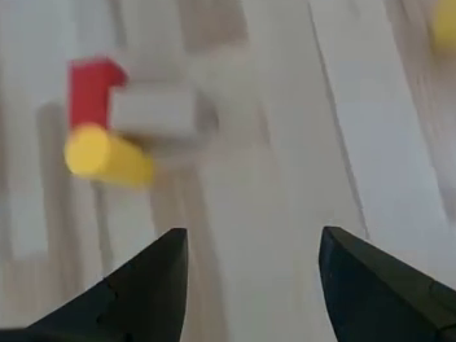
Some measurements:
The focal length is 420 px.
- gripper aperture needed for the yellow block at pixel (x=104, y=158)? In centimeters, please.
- 2.7 cm
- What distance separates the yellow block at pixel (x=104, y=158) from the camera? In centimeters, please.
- 23.6 cm
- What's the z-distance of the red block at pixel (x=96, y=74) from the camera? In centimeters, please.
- 28.3 cm
